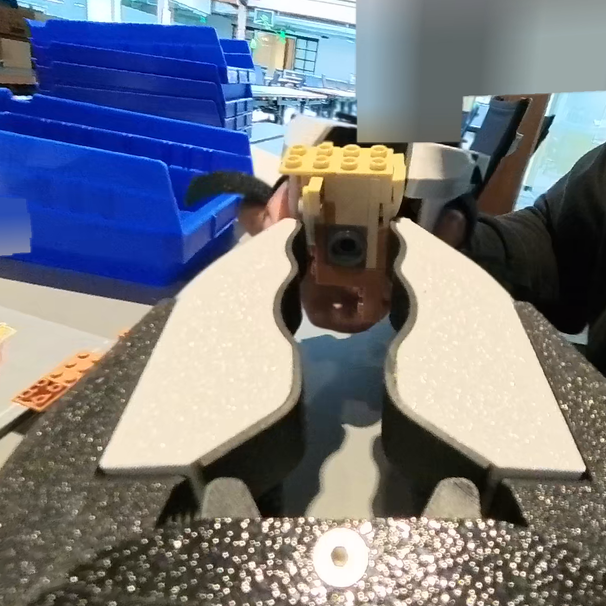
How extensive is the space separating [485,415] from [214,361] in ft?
0.154

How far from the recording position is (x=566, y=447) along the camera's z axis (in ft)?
0.209

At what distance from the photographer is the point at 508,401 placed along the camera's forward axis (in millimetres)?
70

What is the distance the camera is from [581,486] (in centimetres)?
5.9

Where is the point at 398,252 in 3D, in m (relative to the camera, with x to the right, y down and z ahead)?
(0.025, -0.013, 0.108)

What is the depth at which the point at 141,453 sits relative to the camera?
69 millimetres

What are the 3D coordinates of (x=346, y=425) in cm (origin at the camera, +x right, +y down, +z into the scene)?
(2.6, 6.7, 24.9)

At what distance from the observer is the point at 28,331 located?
284mm

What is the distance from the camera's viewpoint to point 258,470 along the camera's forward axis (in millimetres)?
75

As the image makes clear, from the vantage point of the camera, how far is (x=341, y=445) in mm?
237

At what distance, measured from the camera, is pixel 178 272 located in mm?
367

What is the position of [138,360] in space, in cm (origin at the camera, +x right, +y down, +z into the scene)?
(-2.9, 1.0, 8.3)

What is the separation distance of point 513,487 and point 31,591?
6.0 cm

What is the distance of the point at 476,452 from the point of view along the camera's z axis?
0.210ft
